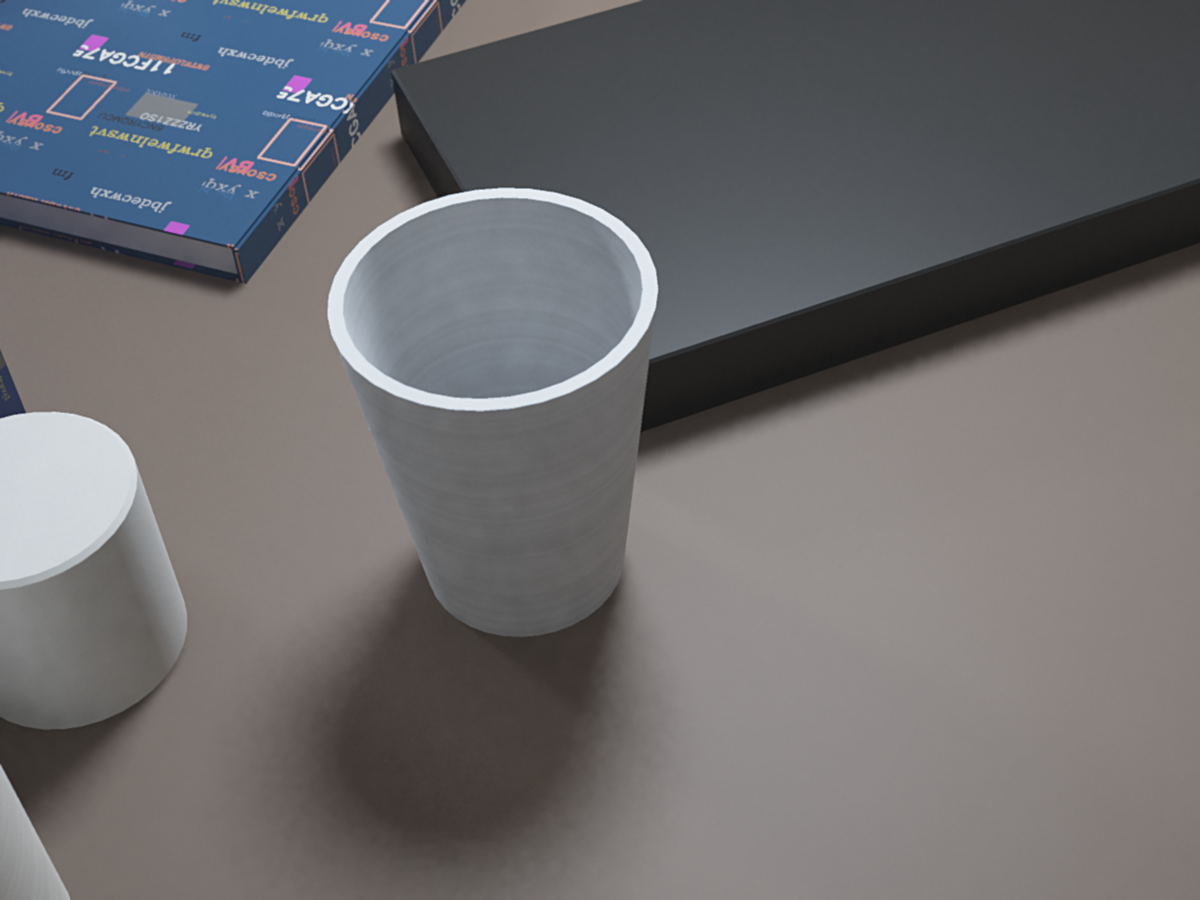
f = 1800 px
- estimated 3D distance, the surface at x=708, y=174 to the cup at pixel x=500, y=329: 10.2 cm
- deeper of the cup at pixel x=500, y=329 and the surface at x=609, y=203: the surface at x=609, y=203
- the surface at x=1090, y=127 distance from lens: 48.7 cm
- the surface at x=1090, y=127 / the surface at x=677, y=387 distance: 14.2 cm
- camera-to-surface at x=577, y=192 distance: 47.9 cm
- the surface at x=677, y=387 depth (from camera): 44.3 cm
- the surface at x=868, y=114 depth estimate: 49.6 cm
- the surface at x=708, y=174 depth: 48.1 cm
